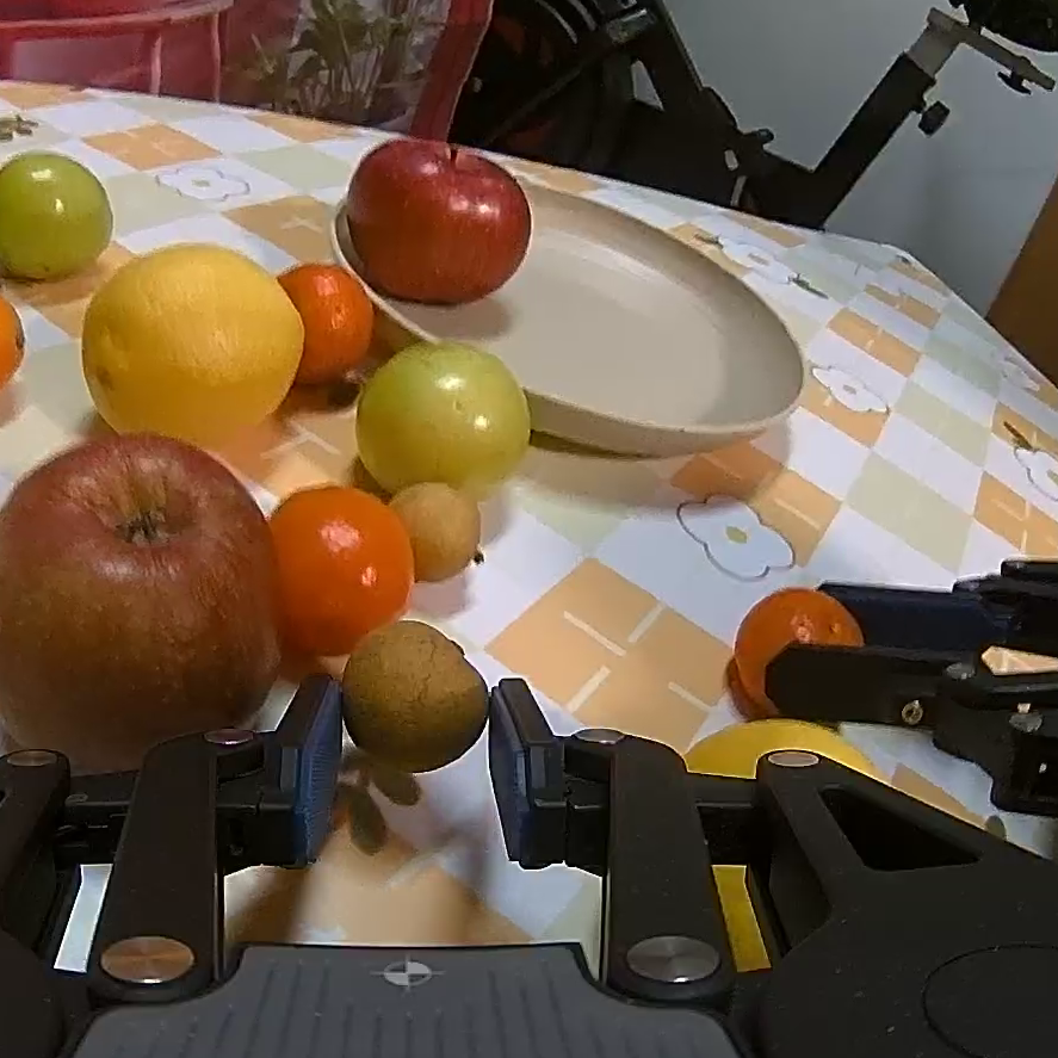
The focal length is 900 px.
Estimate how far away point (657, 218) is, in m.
0.51
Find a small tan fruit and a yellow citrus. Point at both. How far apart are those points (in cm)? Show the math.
Small tan fruit: at (410, 690), depth ≈ 14.6 cm
Yellow citrus: at (191, 334), depth ≈ 21.7 cm
Difference in the image plane ≈ 9.0 cm
Depth difference = 21.7 − 14.6 = 7.1 cm
Total distance = √(difference in the image plane² + depth difference²) = √(9.0² + 7.1²) = 11.5 cm
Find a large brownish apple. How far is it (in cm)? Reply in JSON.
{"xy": [125, 593], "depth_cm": 14.0}
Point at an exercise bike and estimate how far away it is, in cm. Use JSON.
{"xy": [582, 17], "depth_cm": 124.9}
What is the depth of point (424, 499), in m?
0.22
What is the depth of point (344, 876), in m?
0.16
